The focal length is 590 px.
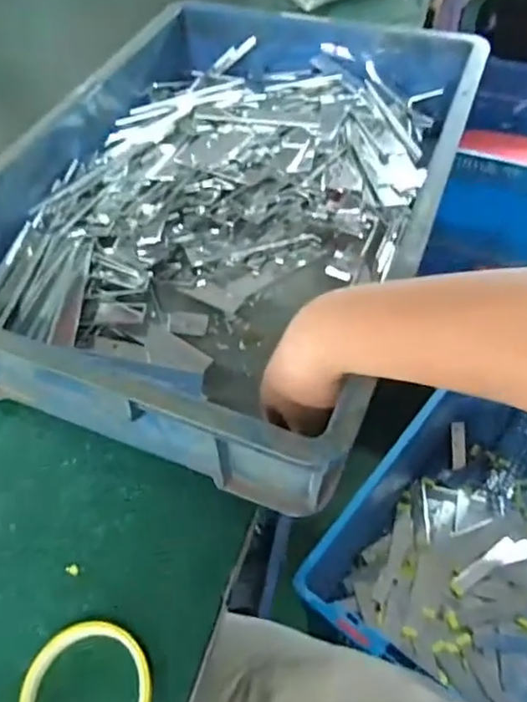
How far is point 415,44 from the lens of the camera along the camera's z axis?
0.74 m

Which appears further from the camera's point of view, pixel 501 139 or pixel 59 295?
pixel 501 139

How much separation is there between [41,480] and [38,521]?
1.46 inches

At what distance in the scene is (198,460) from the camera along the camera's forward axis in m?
0.48

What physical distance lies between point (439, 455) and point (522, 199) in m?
0.54

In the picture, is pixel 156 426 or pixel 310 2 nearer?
pixel 156 426

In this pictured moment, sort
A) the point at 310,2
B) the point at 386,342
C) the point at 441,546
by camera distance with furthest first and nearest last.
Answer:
the point at 441,546
the point at 310,2
the point at 386,342

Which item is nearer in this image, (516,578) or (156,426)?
(156,426)

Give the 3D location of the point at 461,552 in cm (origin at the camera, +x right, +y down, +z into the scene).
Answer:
(37.5, 38.7, 115.2)

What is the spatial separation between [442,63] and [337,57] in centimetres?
13.0

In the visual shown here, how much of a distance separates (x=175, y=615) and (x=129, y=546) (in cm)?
6.8

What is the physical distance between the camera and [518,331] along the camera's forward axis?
357mm

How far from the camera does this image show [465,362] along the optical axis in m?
0.38

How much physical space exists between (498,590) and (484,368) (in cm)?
90.5

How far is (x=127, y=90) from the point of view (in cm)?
72.1

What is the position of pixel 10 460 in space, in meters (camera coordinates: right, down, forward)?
(-0.227, 0.098, 0.517)

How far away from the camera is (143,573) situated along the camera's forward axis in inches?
18.25

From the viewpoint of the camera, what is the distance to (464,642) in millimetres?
1065

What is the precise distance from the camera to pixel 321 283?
63.1 cm

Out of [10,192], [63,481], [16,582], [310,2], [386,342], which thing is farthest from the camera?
[310,2]

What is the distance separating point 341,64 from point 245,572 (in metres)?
0.85

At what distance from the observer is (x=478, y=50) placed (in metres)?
0.69

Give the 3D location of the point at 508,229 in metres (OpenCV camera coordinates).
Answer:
(0.487, -0.244, 1.201)
